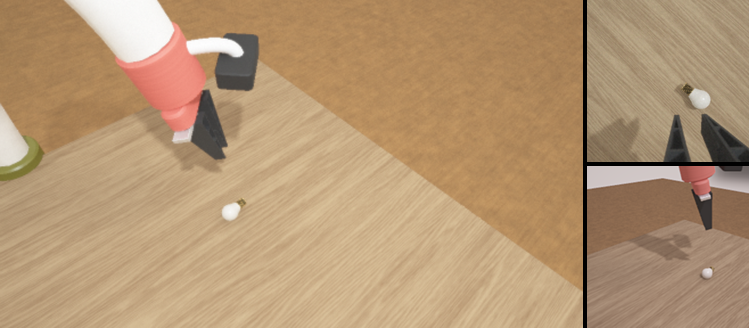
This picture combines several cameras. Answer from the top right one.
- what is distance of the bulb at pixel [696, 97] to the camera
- 23.2 cm
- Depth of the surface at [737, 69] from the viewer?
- 25.1 cm
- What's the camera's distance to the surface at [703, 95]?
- 23.1 cm
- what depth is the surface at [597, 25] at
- 26.4 cm
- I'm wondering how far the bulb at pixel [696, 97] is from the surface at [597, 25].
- 18.1 cm
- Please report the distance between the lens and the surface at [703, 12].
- 25.4 cm
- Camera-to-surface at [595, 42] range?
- 26.4 cm
